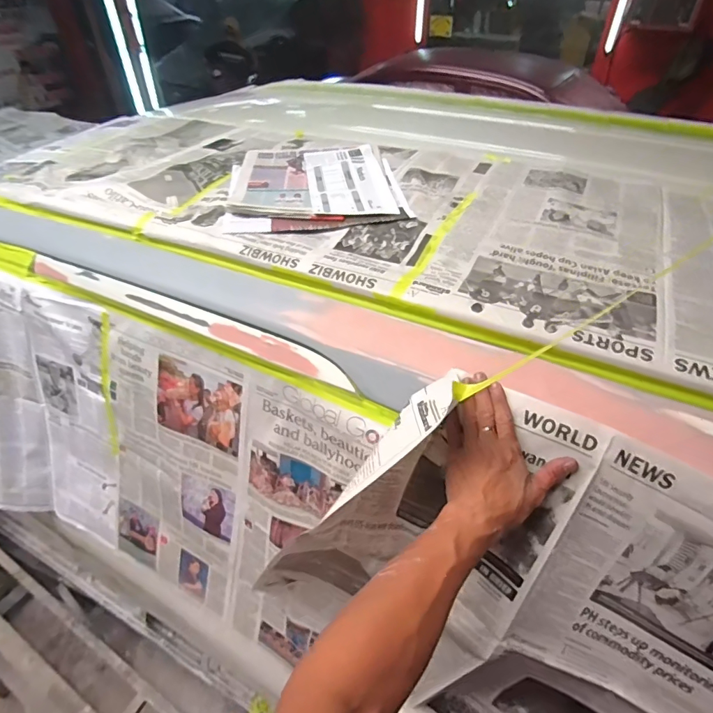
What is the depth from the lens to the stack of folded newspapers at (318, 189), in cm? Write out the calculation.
Edges: (222, 224), (414, 213)
True size across the view ≈ 37.1 cm
Apparent size = sqrt((414 - 222)^2 + (224 - 213)^2) = 192 px
Focal length ≈ 440 px
Distance = focal length * true size / apparent size = 440 * 37.1 / 192 = 85.0 cm
